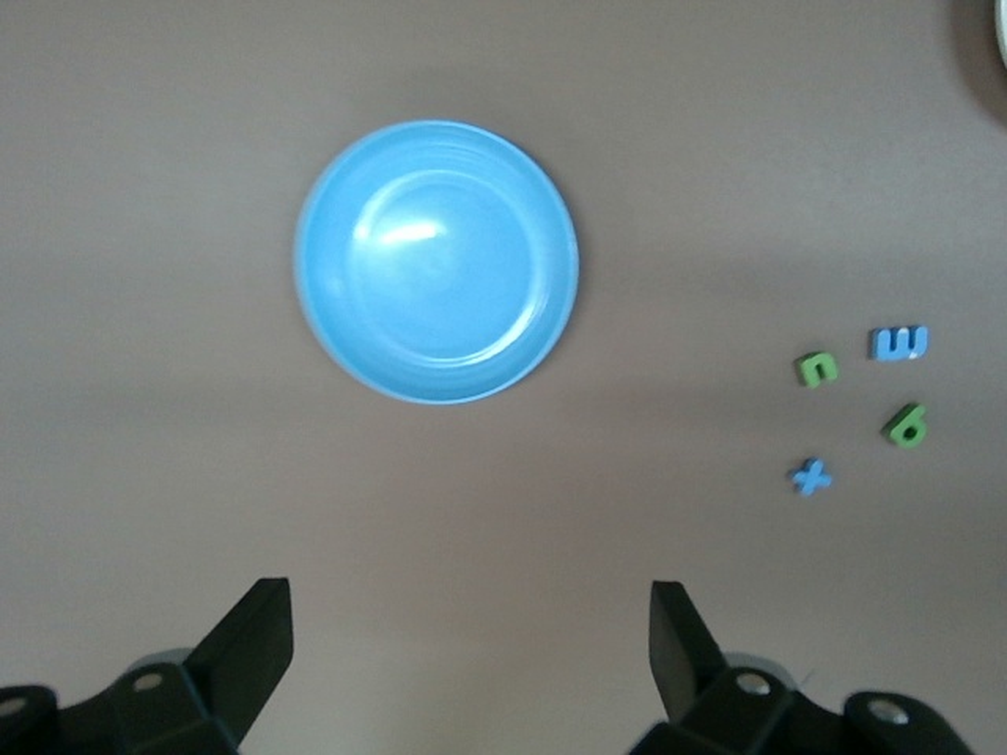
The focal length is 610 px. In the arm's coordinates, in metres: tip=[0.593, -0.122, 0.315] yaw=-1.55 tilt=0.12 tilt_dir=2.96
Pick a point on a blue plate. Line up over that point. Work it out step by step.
Blue plate: pixel (435, 266)
Going straight down, the gripper lands at: (504, 387)
Error right in the image ≈ -0.049 m
Error up in the image ≈ 0.089 m
Image right, in the arm's axes = (cos(yaw), sin(yaw)) = (cos(-1.55), sin(-1.55)) = (0.021, -1.000)
Image up, in the arm's axes = (-sin(yaw), cos(yaw)) = (1.000, 0.021)
Move = error right · image right + error up · image up = -0.049 · (0.021, -1.000) + 0.089 · (1.000, 0.021) = (0.088, 0.051) m
Target = tip + move = (0.593, -0.122) + (0.088, 0.051) = (0.681, -0.071) m
Length of the move = √(0.088² + 0.051²) = 0.102 m
Lined up before the move (within 0.02 m)? 0.102 ≥ 0.02, so no
